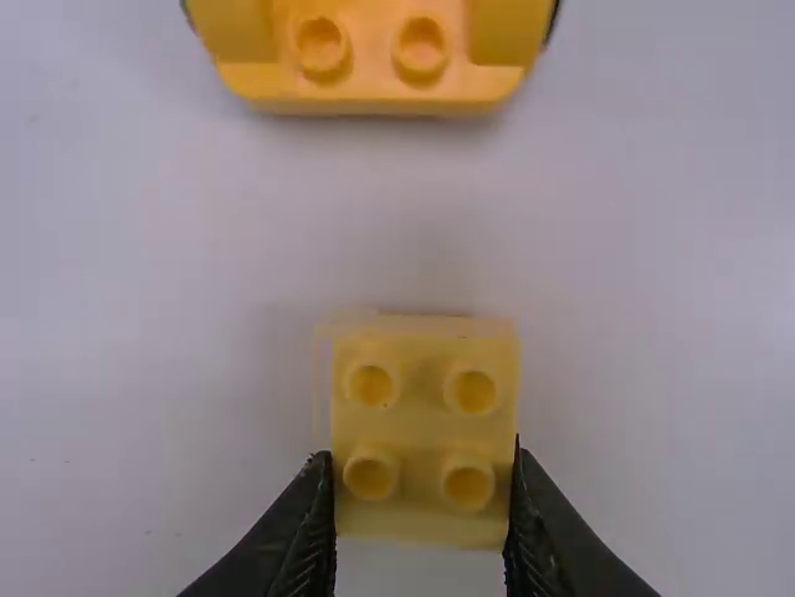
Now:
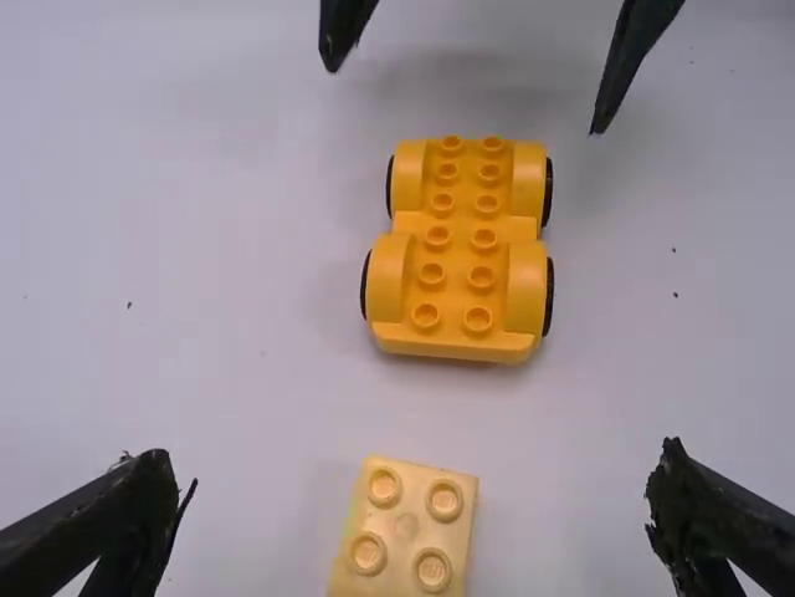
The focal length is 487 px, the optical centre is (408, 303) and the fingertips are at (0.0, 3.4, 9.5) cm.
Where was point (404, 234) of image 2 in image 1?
out of view
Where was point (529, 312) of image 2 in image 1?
[519, 22]
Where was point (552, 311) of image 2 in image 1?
[558, 16]
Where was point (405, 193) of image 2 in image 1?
out of view
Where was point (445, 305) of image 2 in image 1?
[354, 17]
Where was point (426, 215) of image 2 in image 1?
out of view
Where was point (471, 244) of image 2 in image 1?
out of view
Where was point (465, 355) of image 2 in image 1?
[401, 109]
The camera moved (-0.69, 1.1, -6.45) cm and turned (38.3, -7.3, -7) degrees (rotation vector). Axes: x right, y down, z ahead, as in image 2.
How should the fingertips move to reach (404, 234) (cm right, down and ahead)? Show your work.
Match in image 1: out of view, so can't triangulate
Depth by eye ~ 16.4 cm
Right of the camera = (x - centre x) * depth / focal length = (404 - 408) * 16.4 / 487 = -0.1 cm
Down from the camera = (y - centre y) * depth / focal length = (234 - 303) * 16.4 / 487 = -2.3 cm
From the fingertips = (right, down, depth) - fingertips = (-0.1, -2.3, 16.4) - (0.0, 3.4, 9.5) = (-0.1, -5.7, 6.9) cm
Is that point where the fingertips would close? no
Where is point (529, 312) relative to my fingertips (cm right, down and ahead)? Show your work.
Match in image 1: (519, 22)
Lens distortion: small
Without the rotation = (519, 22) rotated by (-38.3, 7.3, 7) degrees = (582, 388)
Parallax in y = 388 - 312 = 76 px
Pixels from centre = 388 - 303 = 85 px
Depth = (focal length * move down - pixels from centre * move ahead) / parallax = (487 * 1.1 - 85 * (-6.45)) / 76 = (535.7 - (-548.25)) / 76 = 1083.95 / 76 = 14.3 cm
Right of the camera = (x - centre x) * depth / focal length = (529 - 408) * 14.3 / 487 = 3.6 cm
Down from the camera = (y - centre y) * depth / focal length = (312 - 303) * 14.3 / 487 = 0.3 cm
From the fingertips = (right, down, depth) - fingertips = (3.6, 0.3, 14.3) - (0.0, 3.4, 9.5) = (3.6, -3.1, 4.8) cm
Is that point where the fingertips would close? no
